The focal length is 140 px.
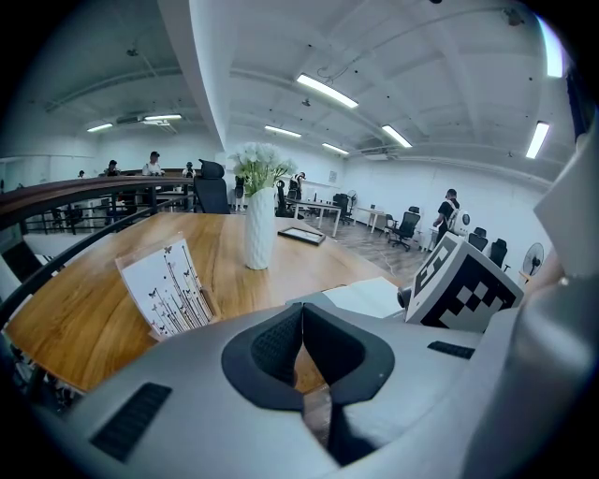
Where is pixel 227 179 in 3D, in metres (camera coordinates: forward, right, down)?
(4.845, -2.789, -2.211)

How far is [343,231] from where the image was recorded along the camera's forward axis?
4.23 m

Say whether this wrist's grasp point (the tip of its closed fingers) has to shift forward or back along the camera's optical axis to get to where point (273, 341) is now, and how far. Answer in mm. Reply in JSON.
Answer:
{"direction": "back", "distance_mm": 39}

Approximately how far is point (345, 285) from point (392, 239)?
4.69 m

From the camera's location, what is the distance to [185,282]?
5.80 inches

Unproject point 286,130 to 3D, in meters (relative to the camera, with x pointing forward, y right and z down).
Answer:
(4.136, -0.469, -3.630)

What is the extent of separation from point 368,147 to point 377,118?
1786 millimetres

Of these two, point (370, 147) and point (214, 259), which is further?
point (370, 147)

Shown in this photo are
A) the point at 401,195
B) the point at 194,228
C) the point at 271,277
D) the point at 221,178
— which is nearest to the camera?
the point at 271,277

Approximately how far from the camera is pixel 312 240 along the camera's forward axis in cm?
62.0

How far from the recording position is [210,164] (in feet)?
3.46

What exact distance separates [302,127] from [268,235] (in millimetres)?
5793

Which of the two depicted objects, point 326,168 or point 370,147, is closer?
point 370,147

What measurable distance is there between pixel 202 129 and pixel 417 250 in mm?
8307

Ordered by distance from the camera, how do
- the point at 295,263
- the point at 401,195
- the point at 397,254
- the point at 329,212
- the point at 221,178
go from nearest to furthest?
the point at 295,263
the point at 221,178
the point at 397,254
the point at 401,195
the point at 329,212

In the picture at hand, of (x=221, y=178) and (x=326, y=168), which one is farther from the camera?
(x=326, y=168)

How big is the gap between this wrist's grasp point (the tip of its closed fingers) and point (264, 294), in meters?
0.20

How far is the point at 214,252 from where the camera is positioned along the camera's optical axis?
0.40 m

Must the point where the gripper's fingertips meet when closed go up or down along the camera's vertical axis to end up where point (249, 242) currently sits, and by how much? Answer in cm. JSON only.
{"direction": "up", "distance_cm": 3.9}

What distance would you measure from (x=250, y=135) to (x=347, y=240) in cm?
519.4

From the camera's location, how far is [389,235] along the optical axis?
4.03m

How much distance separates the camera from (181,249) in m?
0.15

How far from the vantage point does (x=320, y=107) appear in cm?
323.2

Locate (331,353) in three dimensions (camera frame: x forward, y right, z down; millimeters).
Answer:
(71, 19, 72)

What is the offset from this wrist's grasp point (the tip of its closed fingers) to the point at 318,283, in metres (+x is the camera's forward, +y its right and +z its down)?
(0.235, 0.038, 0.064)

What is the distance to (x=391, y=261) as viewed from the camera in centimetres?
257.5

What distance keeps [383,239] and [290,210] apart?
10.413ft
